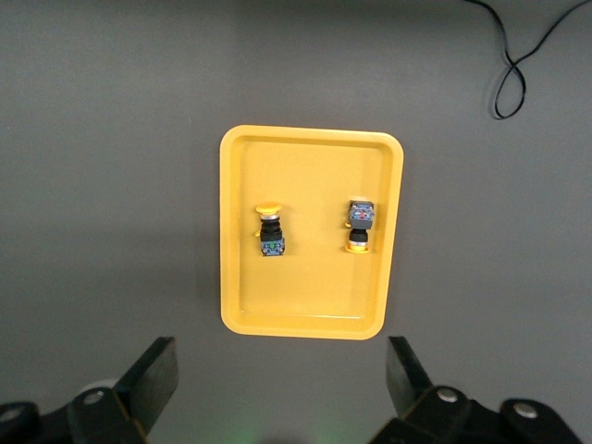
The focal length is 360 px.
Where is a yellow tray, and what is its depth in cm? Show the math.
Position in the image: (319, 290)
Endpoints: (301, 336), (313, 129)
Span in pixels = √((313 - 301)² + (336 - 129)²) = 207 px
Actual span ≈ 33.1 cm
Distance from the camera = focal length · actual span / span in pixels = 360 · 33.1 / 207 = 57.6 cm
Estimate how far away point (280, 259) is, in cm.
58.4
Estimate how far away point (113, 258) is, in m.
0.59
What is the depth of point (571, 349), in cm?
61.7
